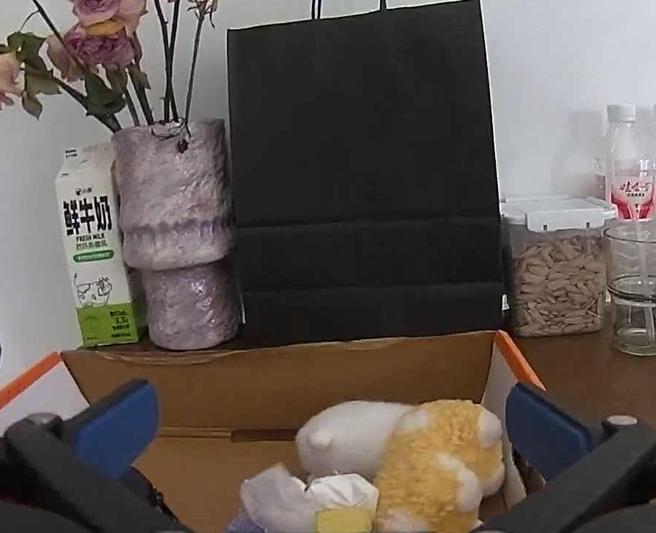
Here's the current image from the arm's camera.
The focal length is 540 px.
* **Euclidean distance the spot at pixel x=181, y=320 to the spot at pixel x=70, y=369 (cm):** 18.9
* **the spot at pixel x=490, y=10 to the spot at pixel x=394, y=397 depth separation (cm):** 17.0
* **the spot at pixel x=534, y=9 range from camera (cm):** 52.5
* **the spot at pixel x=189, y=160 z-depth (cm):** 52.2
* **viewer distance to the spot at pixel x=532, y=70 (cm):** 54.3
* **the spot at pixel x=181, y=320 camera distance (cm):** 56.5
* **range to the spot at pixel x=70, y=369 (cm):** 38.1
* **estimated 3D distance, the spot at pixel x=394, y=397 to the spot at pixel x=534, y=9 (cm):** 44.4
